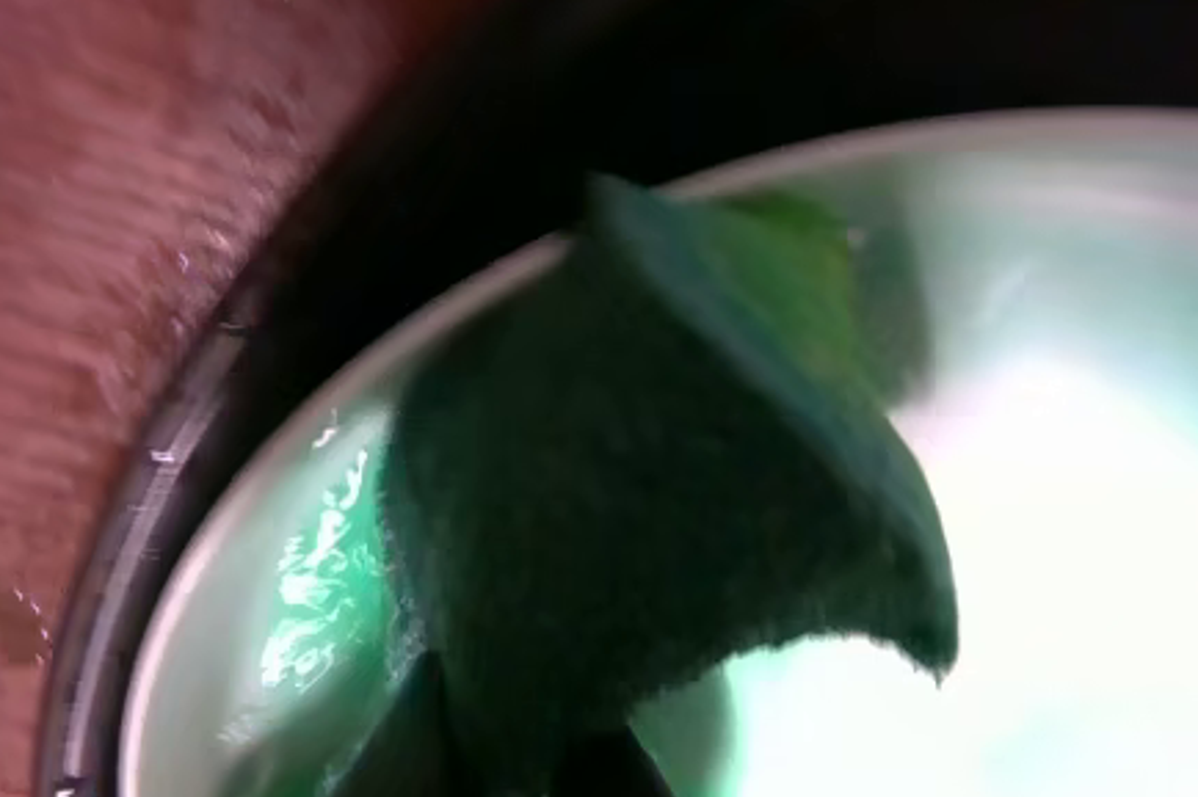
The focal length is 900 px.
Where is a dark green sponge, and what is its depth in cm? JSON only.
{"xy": [655, 506], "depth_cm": 7.8}
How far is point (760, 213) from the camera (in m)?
0.089
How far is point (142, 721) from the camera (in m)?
0.118
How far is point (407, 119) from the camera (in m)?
0.094
